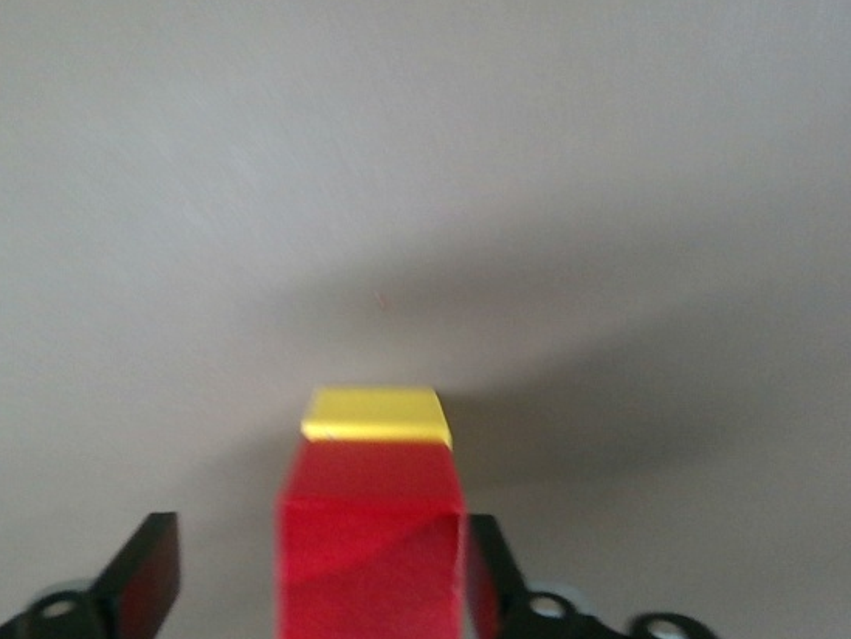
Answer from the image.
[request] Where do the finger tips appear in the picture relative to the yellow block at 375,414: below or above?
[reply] Below
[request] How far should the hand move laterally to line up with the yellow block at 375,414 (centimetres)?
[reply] Right: 1.6 cm
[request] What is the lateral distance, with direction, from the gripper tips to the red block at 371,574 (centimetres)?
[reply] Right: 1.4 cm
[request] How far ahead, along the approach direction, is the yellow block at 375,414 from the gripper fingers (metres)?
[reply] Around 0.069 m
